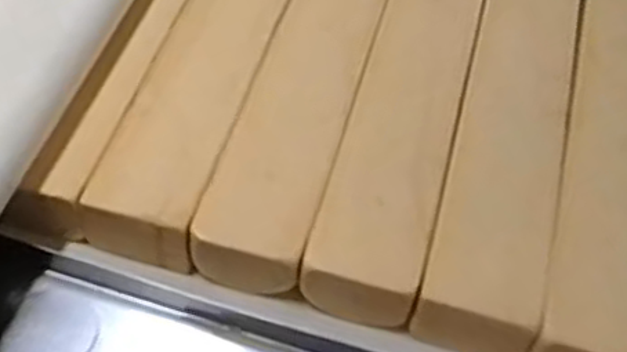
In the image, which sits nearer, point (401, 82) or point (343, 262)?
point (343, 262)

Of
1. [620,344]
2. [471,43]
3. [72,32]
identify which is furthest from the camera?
[471,43]

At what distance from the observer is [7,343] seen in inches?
21.53

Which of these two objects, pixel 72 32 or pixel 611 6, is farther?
pixel 611 6

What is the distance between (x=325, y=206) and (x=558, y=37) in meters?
0.257

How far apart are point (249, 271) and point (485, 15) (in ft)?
0.987

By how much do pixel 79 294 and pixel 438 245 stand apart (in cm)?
24.3

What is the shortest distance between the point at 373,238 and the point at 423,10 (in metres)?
0.230

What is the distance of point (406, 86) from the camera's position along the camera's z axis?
660mm

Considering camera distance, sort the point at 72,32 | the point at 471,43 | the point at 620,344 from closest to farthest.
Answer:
the point at 620,344 < the point at 72,32 < the point at 471,43

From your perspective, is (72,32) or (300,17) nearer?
(72,32)

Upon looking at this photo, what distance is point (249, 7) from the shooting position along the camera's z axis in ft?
2.343

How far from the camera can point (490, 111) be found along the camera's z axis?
642 millimetres

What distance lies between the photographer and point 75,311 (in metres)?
0.559

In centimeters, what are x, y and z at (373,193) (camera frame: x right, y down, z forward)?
(4.1, 1.2, 59.0)

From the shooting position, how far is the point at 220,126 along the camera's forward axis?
2.005 feet

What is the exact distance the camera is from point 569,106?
2.139ft

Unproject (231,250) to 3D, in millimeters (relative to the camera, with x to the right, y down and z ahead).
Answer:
(-53, 48, 549)

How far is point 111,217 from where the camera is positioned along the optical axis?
0.562 meters

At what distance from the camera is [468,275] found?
0.558 meters

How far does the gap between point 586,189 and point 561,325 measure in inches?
4.19

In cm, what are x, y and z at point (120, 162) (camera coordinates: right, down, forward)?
(-13.2, -0.9, 58.0)

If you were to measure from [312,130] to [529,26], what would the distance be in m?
0.211
